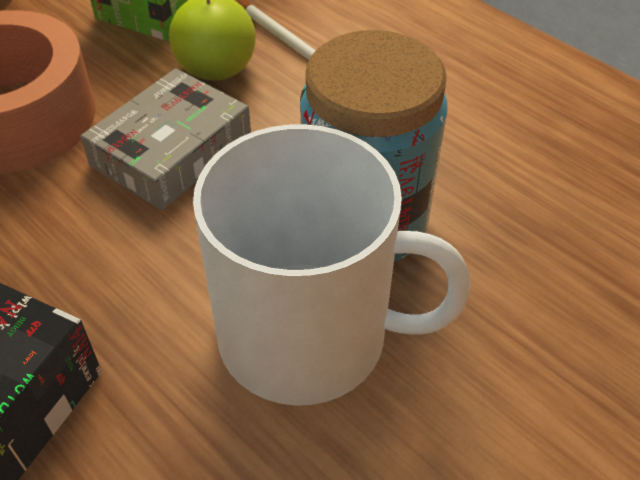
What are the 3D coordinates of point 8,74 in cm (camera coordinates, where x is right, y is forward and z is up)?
(-21.9, 54.4, 11.7)

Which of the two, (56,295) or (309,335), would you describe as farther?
(56,295)

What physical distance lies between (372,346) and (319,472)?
0.07 m

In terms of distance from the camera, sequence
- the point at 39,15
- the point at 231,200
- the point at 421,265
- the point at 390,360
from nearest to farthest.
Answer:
the point at 231,200
the point at 390,360
the point at 421,265
the point at 39,15

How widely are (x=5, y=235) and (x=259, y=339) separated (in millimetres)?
200

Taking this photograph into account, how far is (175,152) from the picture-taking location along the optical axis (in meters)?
0.47

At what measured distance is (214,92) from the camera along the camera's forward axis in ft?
1.65

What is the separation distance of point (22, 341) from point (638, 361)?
30.8 centimetres

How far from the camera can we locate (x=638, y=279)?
1.444 ft

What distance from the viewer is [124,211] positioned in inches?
18.56

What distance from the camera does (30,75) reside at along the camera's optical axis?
0.55m

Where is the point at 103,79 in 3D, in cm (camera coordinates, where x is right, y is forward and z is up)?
(-15.5, 55.4, 11.5)

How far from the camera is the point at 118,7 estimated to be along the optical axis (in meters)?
0.58

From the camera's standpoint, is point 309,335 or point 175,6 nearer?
point 309,335

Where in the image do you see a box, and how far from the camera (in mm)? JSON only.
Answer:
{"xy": [165, 137], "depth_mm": 475}

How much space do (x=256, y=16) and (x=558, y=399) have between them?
36.5 centimetres

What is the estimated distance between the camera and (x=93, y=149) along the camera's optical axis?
0.48 metres

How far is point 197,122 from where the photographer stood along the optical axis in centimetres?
48.4
